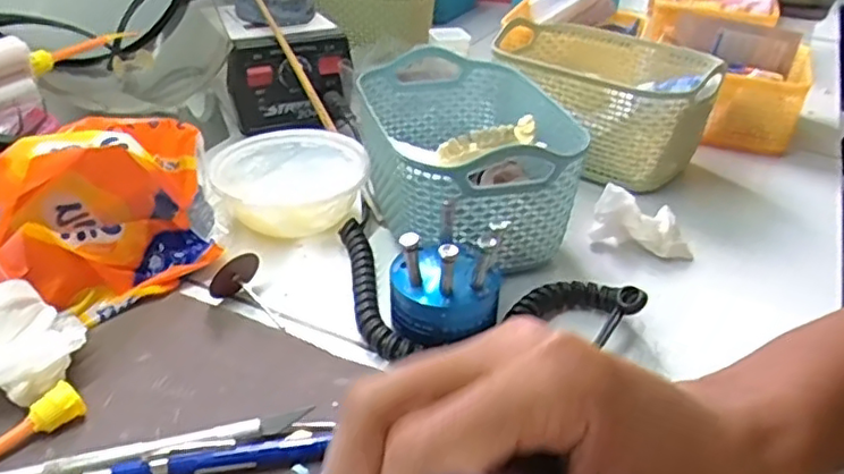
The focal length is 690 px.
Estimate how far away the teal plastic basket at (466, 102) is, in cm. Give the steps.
Edge pixels: (354, 88), (583, 162)
Actual size ≈ 16.1 cm
Size in pixels = √((583 - 354)² + (162 - 88)²) = 241 px
Distance = focal length · actual size / size in pixels = 690 · 16.1 / 241 = 46.1 cm
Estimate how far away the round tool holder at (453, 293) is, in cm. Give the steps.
Edge pixels: (389, 284), (502, 284)
Actual size ≈ 5.9 cm
Size in pixels = 502 - 389 = 113 px
Distance = focal length · actual size / size in pixels = 690 · 5.9 / 113 = 36.0 cm
